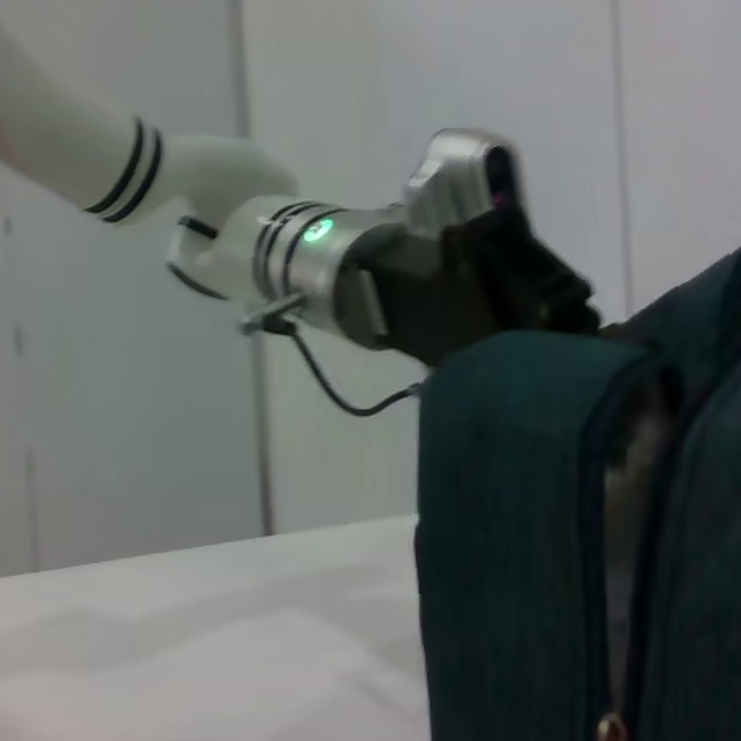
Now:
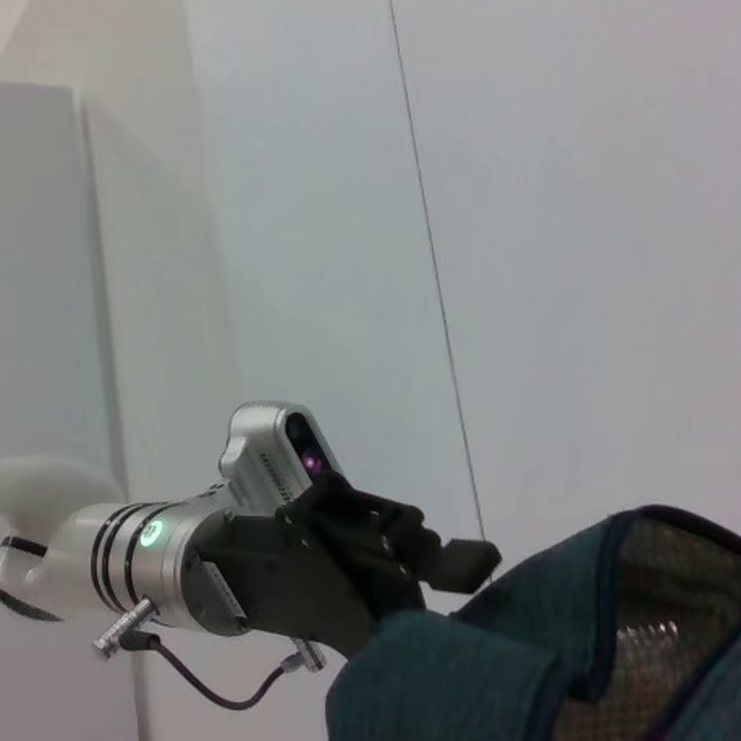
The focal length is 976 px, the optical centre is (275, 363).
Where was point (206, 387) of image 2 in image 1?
[346, 133]
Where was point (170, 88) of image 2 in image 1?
out of view
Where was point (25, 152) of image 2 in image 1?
out of view
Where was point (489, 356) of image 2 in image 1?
[665, 96]
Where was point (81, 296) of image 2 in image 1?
[220, 35]
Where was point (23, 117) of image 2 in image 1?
out of view
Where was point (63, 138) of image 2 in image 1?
out of view
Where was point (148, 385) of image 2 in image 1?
[285, 132]
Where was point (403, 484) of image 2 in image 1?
[551, 235]
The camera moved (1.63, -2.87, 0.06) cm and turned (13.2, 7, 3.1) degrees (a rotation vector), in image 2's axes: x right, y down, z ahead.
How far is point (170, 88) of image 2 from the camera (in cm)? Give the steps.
Same point in image 1: out of view, so can't triangulate
Depth by eye: about 116.4 cm
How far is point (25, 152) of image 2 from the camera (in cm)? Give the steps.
Same point in image 1: out of view, so can't triangulate
Depth by eye: about 139.9 cm
